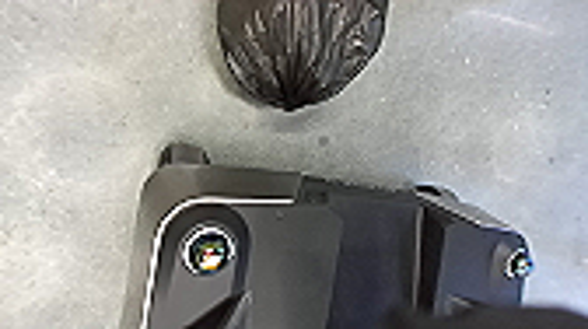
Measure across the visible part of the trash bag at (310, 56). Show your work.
Actual size ≈ 22.6 cm
Edges: (225, 56), (369, 56)
Size in pixels = 369 − 225 = 144 px
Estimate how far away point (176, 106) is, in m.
0.577
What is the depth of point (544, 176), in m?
1.065
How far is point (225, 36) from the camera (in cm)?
46.6
